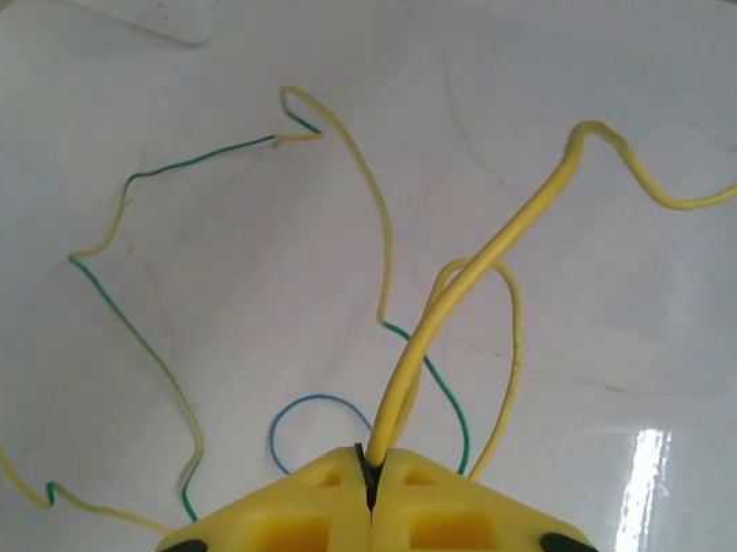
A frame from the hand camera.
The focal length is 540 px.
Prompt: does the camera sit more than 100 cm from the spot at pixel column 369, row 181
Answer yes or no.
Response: No.

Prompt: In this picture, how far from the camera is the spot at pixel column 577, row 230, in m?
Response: Approx. 0.384 m.

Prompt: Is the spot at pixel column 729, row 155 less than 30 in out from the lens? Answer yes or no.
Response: Yes.

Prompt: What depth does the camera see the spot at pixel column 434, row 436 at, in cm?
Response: Approx. 31.2 cm.

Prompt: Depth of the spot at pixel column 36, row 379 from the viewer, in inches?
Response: Approx. 12.6 in.

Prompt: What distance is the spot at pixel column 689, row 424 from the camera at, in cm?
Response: Approx. 32.0 cm.

